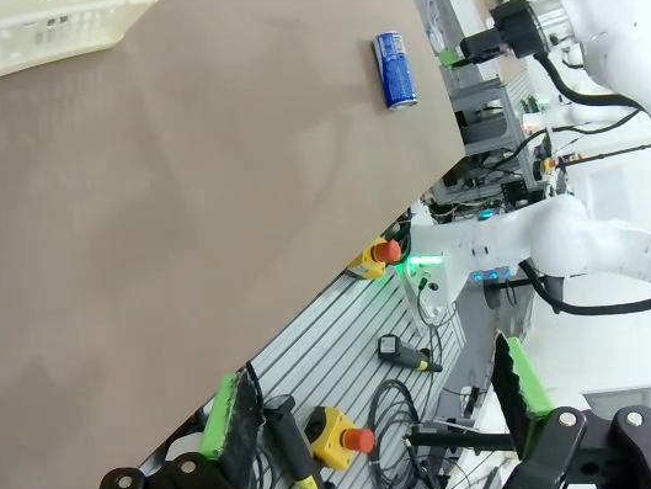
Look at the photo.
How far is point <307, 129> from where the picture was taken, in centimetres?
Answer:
57.2
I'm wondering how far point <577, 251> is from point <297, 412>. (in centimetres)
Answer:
57.5
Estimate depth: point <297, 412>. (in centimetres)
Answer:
67.7
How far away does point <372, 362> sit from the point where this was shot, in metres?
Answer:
0.852
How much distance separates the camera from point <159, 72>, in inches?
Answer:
15.7
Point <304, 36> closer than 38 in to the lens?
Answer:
Yes
